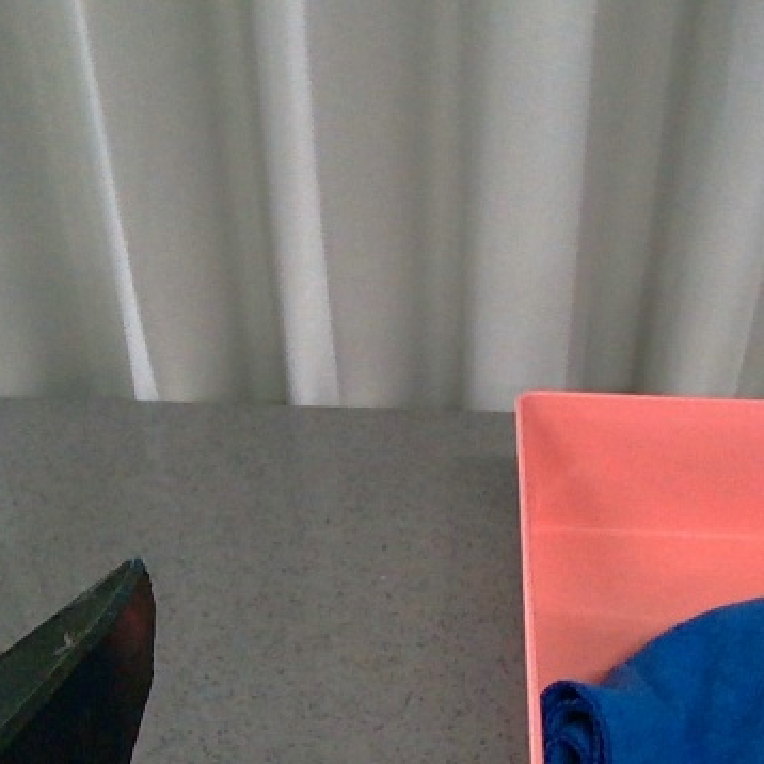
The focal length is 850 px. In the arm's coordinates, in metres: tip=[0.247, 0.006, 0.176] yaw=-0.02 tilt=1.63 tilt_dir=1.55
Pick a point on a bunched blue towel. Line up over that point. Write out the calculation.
Bunched blue towel: at (722, 760)
Going straight down, the gripper lands: below the picture
Error right in the picture ≈ 0.118 m
Error up in the picture ≈ 0.183 m
Picture right, in the arm's axes = (cos(yaw), sin(yaw)) = (cos(-0.02), sin(-0.02)) = (1.000, -0.020)
Picture up, in the arm's axes = (-sin(yaw), cos(yaw)) = (0.020, 1.000)
Move = error right × picture right + error up × picture up = 0.118 × (1.000, -0.020) + 0.183 × (0.020, 1.000) = (0.122, 0.181) m
Goal = tip + move = (0.247, 0.006) + (0.122, 0.181) = (0.369, 0.187) m
Length of the move = √(0.122² + 0.181²) = 0.218 m
Lined up before moving (within 0.02 m)? 0.218 ≥ 0.02, so no
